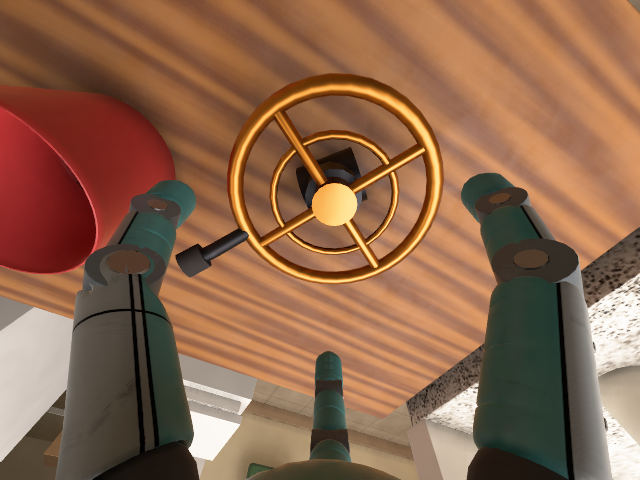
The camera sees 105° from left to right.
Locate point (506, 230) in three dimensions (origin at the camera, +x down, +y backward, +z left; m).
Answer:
(-0.003, -0.076, -0.058)

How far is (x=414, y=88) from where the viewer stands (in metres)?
0.253

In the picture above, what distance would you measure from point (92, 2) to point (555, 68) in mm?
444

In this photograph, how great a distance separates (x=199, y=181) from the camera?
0.305 m

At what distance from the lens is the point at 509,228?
76 mm

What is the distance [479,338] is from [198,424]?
39.63 inches

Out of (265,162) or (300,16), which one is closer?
(300,16)

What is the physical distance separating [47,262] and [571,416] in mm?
352

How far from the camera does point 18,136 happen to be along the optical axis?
0.249 metres

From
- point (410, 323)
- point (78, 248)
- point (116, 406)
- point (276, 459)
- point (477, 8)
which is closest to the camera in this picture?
point (116, 406)

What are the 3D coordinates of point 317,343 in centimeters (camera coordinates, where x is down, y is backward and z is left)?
(18.9, -44.9, 0.5)

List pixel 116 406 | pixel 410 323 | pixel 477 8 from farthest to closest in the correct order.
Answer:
pixel 410 323 > pixel 477 8 > pixel 116 406

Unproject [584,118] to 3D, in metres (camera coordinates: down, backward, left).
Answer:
(-0.130, -0.264, -0.284)

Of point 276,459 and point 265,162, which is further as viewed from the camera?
point 276,459

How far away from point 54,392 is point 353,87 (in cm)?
160.5

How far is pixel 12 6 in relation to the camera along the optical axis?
227mm

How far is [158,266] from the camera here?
71mm

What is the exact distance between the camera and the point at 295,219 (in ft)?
0.847

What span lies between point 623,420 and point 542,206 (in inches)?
16.26

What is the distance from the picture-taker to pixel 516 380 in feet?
0.152

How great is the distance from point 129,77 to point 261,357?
0.458 metres

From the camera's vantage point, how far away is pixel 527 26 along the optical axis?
0.228 meters
